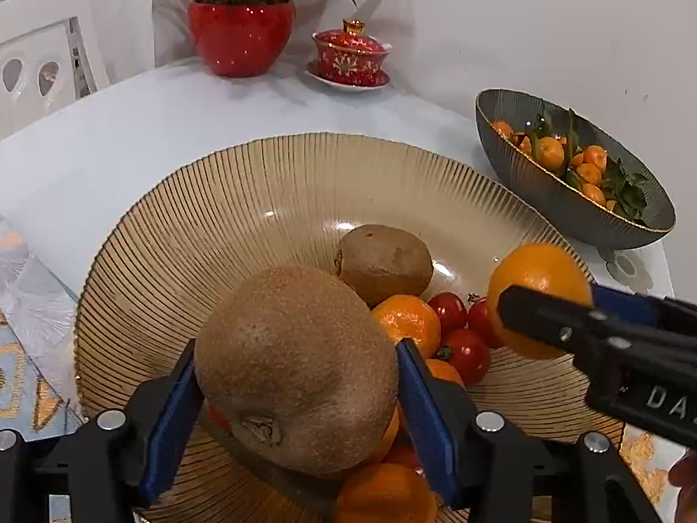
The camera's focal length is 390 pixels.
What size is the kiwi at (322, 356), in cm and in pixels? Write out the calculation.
Real span ≈ 4.8 cm
Edges: (230, 424), (374, 319)
Apparent span = √((374 − 230)² + (424 − 319)²) = 178 px
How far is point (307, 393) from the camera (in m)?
0.085
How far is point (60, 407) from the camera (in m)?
0.159
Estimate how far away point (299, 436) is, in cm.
8.7
